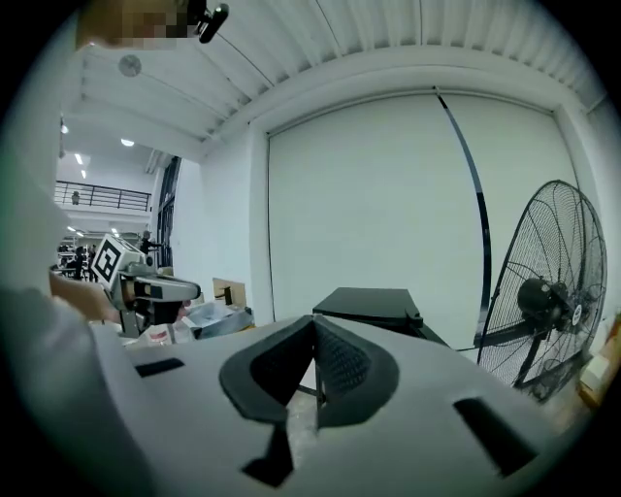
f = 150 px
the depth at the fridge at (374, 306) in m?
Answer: The camera is separated from the fridge at (374, 306) by 0.51 m.
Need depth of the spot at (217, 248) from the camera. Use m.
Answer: The spot at (217, 248) has a depth from the camera of 1.45 m.
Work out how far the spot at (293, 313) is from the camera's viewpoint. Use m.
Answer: The spot at (293, 313) has a depth from the camera of 1.27 m.
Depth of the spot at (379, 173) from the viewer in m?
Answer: The spot at (379, 173) appears at a camera distance of 0.97 m.
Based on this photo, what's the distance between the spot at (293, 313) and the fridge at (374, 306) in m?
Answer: Between the spot at (293, 313) and the fridge at (374, 306), the distance is 0.95 m.
